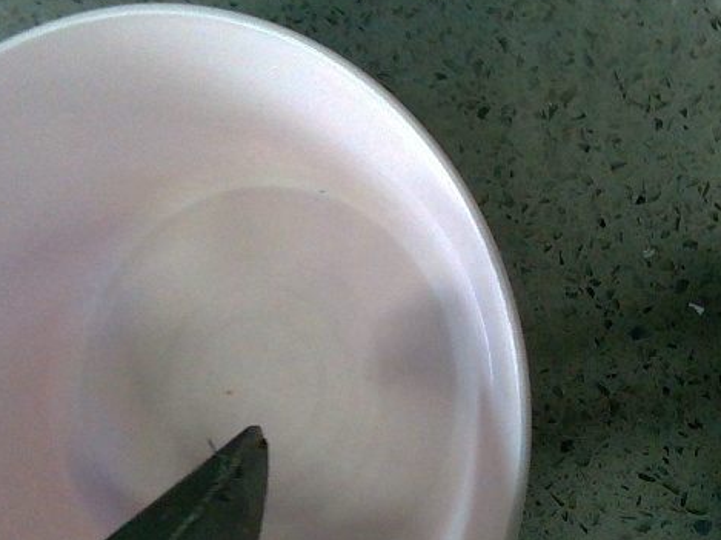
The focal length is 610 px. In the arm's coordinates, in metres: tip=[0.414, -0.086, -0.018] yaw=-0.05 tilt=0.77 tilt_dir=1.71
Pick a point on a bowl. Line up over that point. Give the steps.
Bowl: pixel (217, 239)
Going straight down, the gripper lands at: (500, 444)
Error right in the picture ≈ -0.064 m
Error up in the picture ≈ 0.044 m
Picture right, in the arm's axes = (cos(yaw), sin(yaw)) = (cos(-0.05), sin(-0.05)) = (0.999, -0.050)
Picture up, in the arm's axes = (-sin(yaw), cos(yaw)) = (0.050, 0.999)
Move = error right × picture right + error up × picture up = -0.064 × (0.999, -0.050) + 0.044 × (0.050, 0.999) = (-0.062, 0.047) m
Goal = tip + move = (0.414, -0.086) + (-0.062, 0.047) = (0.352, -0.039) m
Length of the move = √((-0.062)² + 0.047²) = 0.078 m
Already lined up (within 0.02 m)? 0.078 ≥ 0.02, so no
